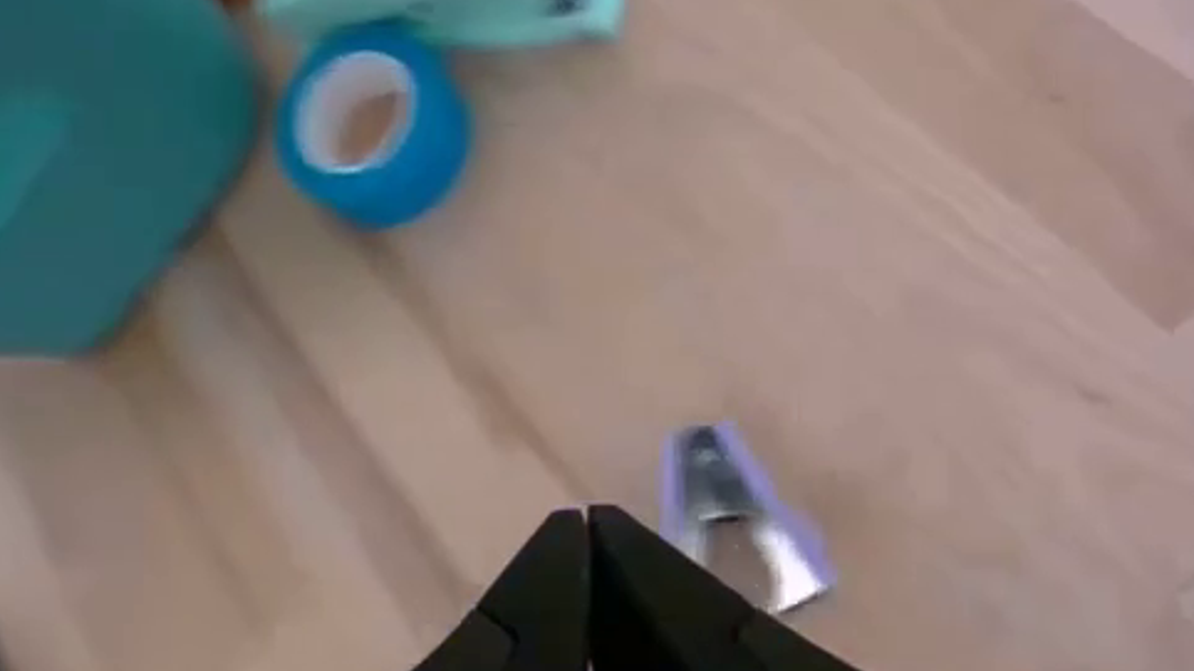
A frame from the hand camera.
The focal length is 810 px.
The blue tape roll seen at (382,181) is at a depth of 25.5 centimeters.
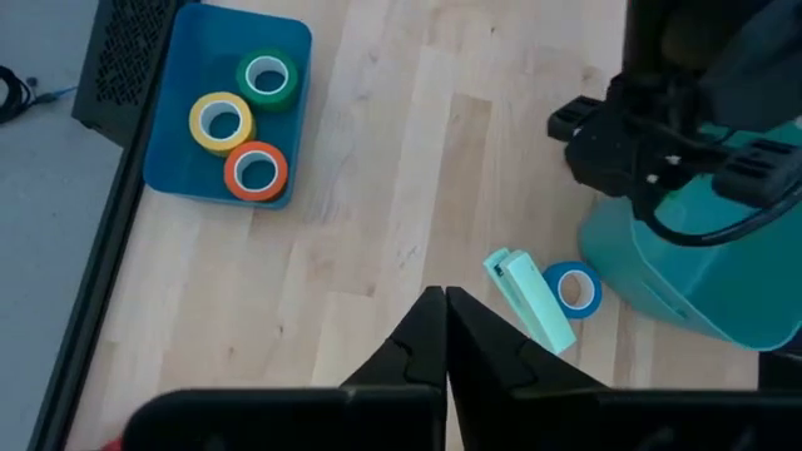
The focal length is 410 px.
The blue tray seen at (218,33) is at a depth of 41.8 centimeters.
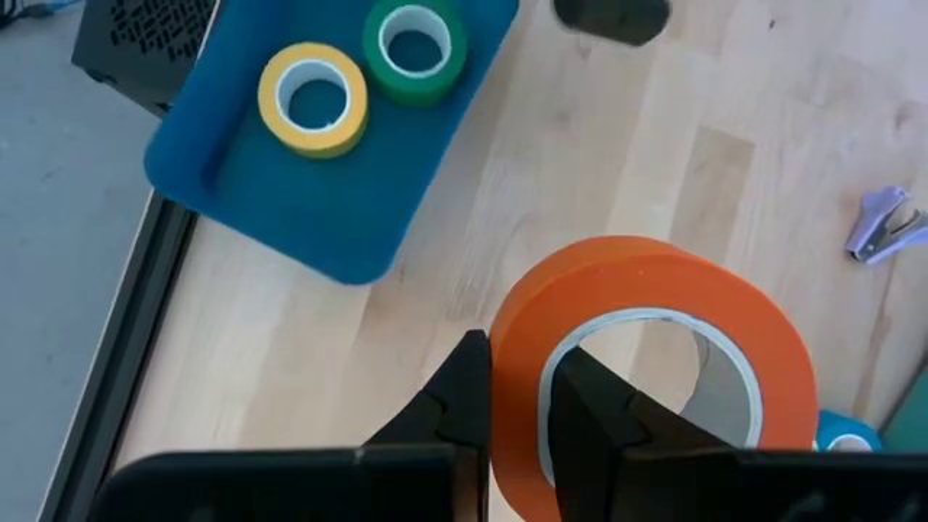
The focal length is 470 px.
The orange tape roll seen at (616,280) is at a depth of 8.9 centimeters.
